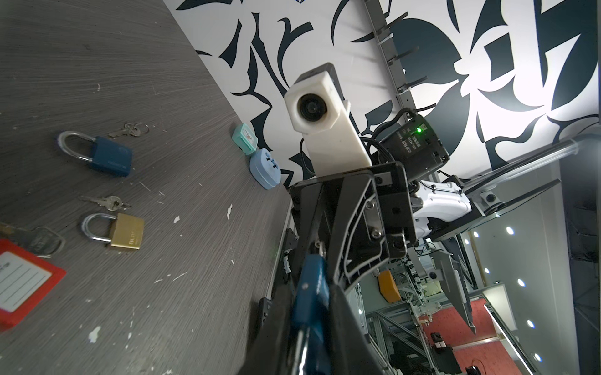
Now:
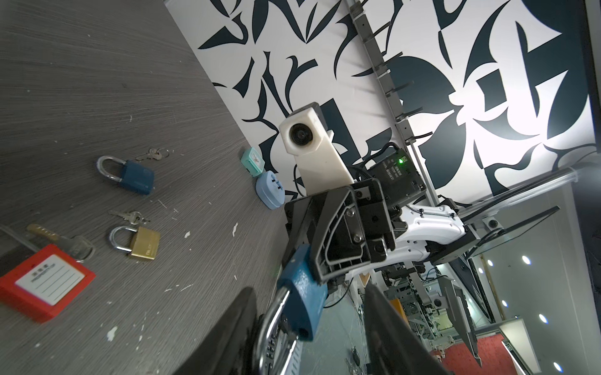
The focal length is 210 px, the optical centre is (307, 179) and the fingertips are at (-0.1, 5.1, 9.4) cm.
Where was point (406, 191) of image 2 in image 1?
[425, 164]
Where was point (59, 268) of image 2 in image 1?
[16, 268]
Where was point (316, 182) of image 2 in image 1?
[328, 164]
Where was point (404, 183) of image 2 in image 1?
[423, 155]
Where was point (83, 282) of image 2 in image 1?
[51, 281]
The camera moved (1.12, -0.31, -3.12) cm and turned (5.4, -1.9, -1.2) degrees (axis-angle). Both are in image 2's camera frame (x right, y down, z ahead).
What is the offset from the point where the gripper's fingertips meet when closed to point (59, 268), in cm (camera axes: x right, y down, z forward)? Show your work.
In image 1: (16, 268)
Lens distortion: small
Without the rotation = (16, 268) rotated by (-5.4, 1.9, 1.2) degrees = (22, 282)
Disparity in x = 22 − 59 = -37 px
Pixels from centre = 22 − 307 = -285 px
Depth = (focal length × move right − pixels from centre × move ahead) / disparity = (210 × 1.12 − (-285) × (-3.12)) / (-37) = (235.2 − 889.2) / (-37) = -654 / (-37) = 17.7 cm
Right of the camera ≈ -21.0 cm
Down from the camera ≈ 7.1 cm
From the fingertips = (right, down, depth) − fingertips = (-21.0, 7.1, 17.7) − (-0.1, 5.1, 9.4) = (-20.9, 2.0, 8.3) cm
Between the fingers? no
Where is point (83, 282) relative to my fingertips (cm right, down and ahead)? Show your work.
In image 1: (51, 281)
Lens distortion: small
Without the rotation = (51, 281) rotated by (-5.4, 1.9, 1.2) degrees = (53, 296)
Disparity in x = 53 − 83 = -30 px
Pixels from centre = 53 − 307 = -254 px
Depth = (focal length × move right − pixels from centre × move ahead) / disparity = (210 × 1.12 − (-254) × (-3.12)) / (-30) = (235.2 − 792.48) / (-30) = -557.28 / (-30) = 18.6 cm
Right of the camera ≈ -19.9 cm
Down from the camera ≈ 8.6 cm
From the fingertips = (right, down, depth) − fingertips = (-19.9, 8.6, 18.6) − (-0.1, 5.1, 9.4) = (-19.8, 3.5, 9.2) cm
Between the fingers? no
